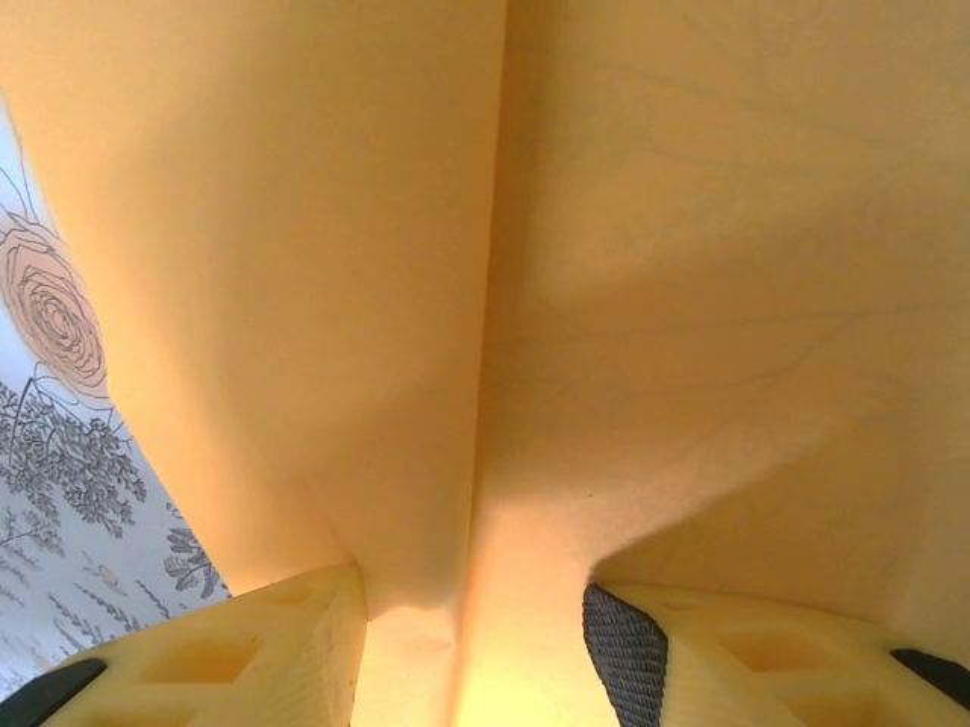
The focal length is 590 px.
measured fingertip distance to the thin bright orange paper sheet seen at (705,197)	66 mm
